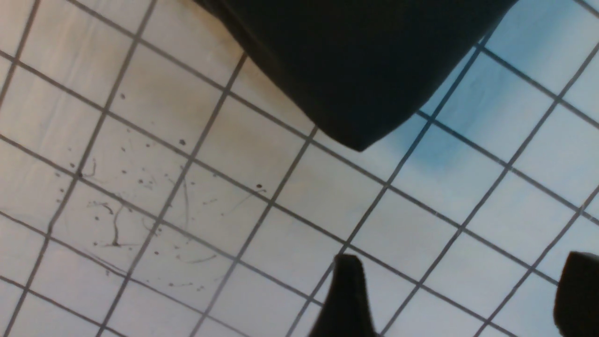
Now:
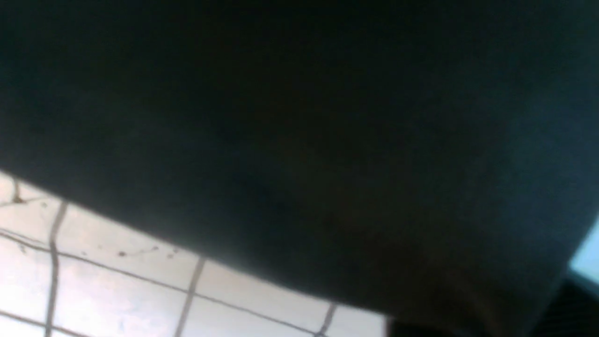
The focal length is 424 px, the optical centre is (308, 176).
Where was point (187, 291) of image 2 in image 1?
[201, 313]
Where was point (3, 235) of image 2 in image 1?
[95, 262]
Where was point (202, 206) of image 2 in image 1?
[226, 263]
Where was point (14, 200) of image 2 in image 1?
[111, 243]
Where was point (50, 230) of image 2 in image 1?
[127, 263]
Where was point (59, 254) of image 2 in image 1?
[127, 279]
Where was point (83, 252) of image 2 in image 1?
[143, 280]
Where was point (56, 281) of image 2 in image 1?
[119, 295]
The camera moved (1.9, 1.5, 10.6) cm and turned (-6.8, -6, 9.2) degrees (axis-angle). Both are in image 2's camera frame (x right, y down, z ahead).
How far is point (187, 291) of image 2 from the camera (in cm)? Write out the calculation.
Same point in image 1: (201, 313)
Lens distortion: small
Corrected for the turn = (201, 313) rotated by (6.8, 6, -9.2) degrees = (268, 268)
Parallax in x = 268 - 187 = 81 px
Pixels from centre = 268 - 308 = -40 px
Depth = (focal length × move right - pixels from centre × move ahead) / parallax = (424 × 1.9 - (-40) × 10.6) / 81 = (805.6 - (-424)) / 81 = 1229.6 / 81 = 15.2 cm
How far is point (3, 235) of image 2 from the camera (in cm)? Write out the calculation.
Same point in image 1: (95, 262)
Lens distortion: small
Corrected for the turn = (95, 262) rotated by (6.8, 6, -9.2) degrees = (163, 235)
Parallax in x = 163 - 3 = 160 px
Pixels from centre = 163 - 308 = -145 px
Depth = (focal length × move right - pixels from centre × move ahead) / parallax = (424 × 1.9 - (-145) × 10.6) / 160 = (805.6 - (-1537)) / 160 = 2342.6 / 160 = 14.6 cm
